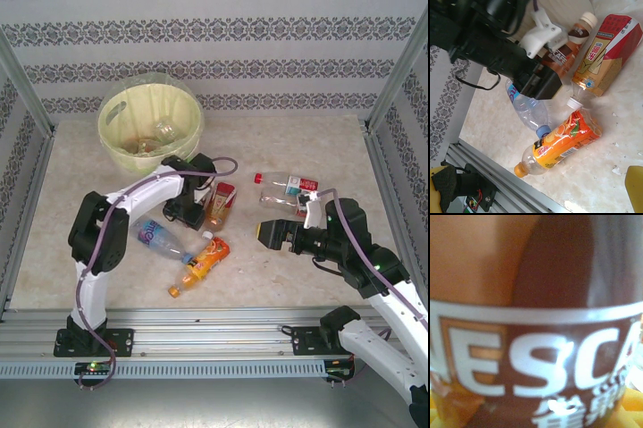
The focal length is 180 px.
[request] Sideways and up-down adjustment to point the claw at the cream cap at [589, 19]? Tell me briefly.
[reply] It needs 0.110 m right and 0.083 m up.
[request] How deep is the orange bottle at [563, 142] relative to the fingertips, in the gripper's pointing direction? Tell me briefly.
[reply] Around 0.183 m forward.
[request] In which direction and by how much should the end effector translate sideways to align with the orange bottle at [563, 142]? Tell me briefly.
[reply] Best guess: 0.043 m right.
